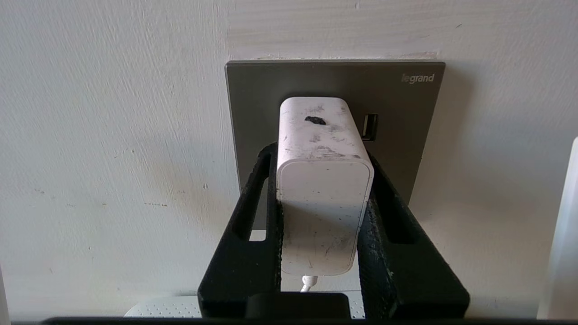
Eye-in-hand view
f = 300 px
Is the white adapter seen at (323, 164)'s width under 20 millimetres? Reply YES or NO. NO
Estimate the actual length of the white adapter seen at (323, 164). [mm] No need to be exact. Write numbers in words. seventy-four millimetres
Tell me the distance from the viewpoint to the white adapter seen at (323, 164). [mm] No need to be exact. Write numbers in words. ninety-one millimetres
